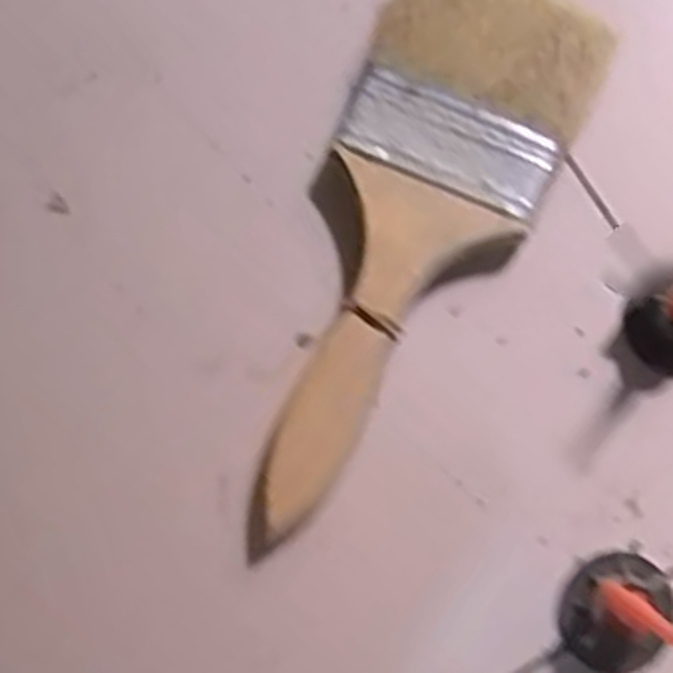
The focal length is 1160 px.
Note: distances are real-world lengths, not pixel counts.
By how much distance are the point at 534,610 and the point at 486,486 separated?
0.039 meters

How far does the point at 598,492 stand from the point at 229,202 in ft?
0.483

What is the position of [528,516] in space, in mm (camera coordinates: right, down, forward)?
(58, 54, 349)

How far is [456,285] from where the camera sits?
36.1 centimetres

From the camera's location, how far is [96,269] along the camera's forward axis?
37.4 centimetres

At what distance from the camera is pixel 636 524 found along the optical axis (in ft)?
1.133

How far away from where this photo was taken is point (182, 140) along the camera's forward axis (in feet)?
1.248

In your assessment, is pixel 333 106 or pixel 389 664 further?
pixel 333 106

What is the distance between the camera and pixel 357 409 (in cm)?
34.9

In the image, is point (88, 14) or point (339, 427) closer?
point (339, 427)

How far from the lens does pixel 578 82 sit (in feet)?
1.161

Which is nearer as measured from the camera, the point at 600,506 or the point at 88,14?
the point at 600,506

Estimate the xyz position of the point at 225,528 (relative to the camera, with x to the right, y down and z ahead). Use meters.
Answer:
(-0.033, 0.057, 0.355)

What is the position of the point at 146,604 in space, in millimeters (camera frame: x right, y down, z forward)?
(-56, 79, 353)

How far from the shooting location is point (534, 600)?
1.127 ft

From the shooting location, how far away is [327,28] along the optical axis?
386 millimetres

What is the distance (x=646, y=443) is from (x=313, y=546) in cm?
10.5

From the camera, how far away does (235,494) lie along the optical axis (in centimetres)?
35.6

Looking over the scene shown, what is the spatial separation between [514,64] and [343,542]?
0.156m

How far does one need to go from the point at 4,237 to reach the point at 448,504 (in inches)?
6.40

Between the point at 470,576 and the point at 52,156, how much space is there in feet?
0.619
